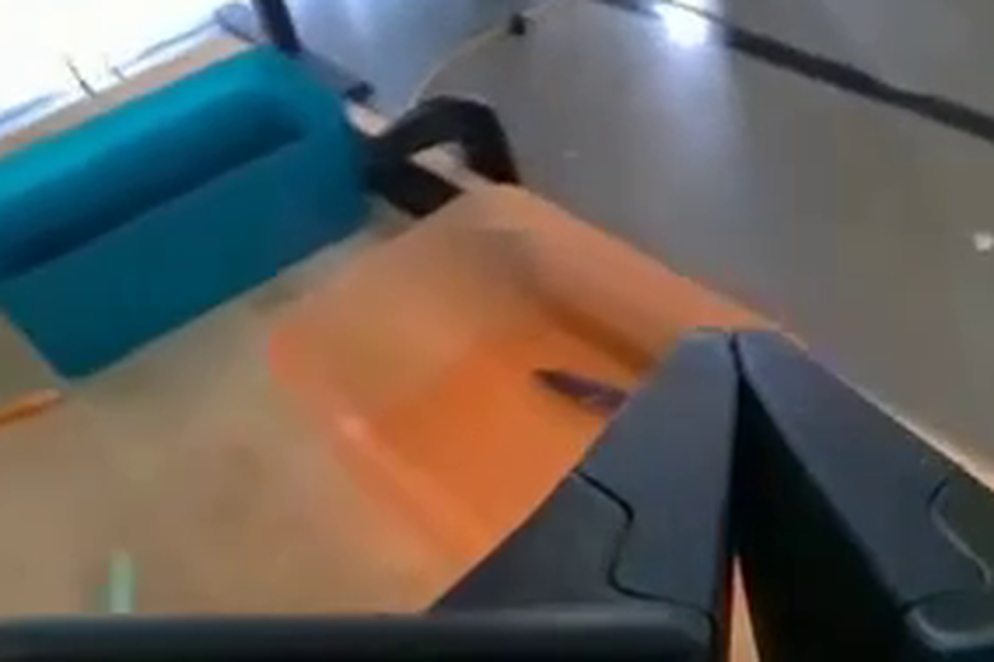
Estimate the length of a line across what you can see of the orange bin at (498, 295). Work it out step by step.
Actual span ≈ 13.4 cm
Opposite edges: (348, 460), (615, 239)
Span in the image = sqrt((615 - 348)^2 + (460 - 239)^2) = 347 px
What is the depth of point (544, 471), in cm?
44.7
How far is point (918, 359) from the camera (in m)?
1.658
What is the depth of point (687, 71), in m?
2.460
